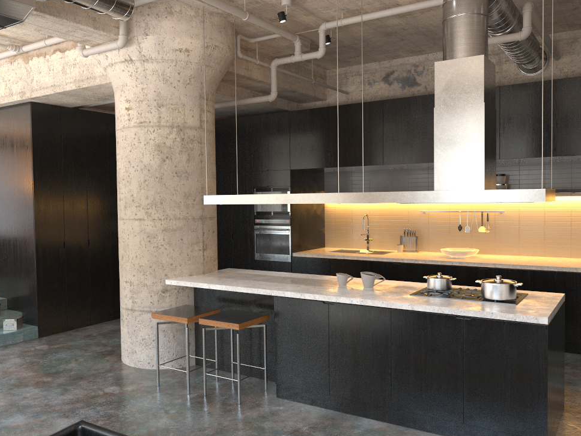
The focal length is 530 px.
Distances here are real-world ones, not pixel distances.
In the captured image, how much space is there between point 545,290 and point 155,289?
14.1 ft

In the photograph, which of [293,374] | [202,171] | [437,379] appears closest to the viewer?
[437,379]

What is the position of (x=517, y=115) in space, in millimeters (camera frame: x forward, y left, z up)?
(6074, -2592, 1172)

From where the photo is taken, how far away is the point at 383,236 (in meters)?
8.11

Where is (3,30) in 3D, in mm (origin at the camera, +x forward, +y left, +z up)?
(5944, 3193, 2084)

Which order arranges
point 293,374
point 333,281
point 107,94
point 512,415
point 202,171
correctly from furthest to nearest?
point 107,94 → point 202,171 → point 333,281 → point 293,374 → point 512,415

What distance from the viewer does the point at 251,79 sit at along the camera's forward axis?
702cm

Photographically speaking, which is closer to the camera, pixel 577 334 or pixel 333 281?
pixel 333 281

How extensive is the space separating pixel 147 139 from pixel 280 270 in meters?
3.23

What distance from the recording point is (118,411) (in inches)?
174

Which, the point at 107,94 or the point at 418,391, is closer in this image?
the point at 418,391

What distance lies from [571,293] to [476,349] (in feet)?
9.09

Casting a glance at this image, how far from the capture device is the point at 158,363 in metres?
5.00

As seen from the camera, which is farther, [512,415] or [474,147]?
[474,147]

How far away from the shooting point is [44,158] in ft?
22.7

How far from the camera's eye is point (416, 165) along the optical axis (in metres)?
7.07

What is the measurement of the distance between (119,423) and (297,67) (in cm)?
545

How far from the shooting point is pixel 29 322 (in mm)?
6951

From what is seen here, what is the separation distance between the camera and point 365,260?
23.6 ft

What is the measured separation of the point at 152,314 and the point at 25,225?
3000 millimetres

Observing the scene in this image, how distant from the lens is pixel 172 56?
532 cm

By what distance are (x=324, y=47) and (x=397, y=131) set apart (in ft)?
5.06

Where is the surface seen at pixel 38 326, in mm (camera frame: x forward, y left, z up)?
(6853, 3241, -1389)
